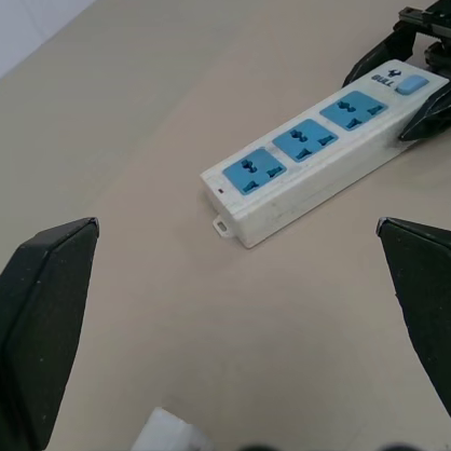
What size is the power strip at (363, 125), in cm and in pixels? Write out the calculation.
True span ≈ 17.4 cm
Edge pixels: (219, 214), (442, 78)
Apparent span = √((442 − 219)² + (214 − 78)²) = 261 px
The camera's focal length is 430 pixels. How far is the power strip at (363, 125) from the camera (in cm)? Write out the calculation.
Depth = focal length × true span ÷ apparent span = 430 × 17.4 ÷ 261 = 28.7 cm
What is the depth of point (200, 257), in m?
0.29
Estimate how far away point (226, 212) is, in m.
0.28
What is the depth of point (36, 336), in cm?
6.6
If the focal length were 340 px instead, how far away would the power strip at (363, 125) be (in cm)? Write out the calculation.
Depth = focal length × true span ÷ apparent span = 340 × 17.4 ÷ 261 = 22.7 cm
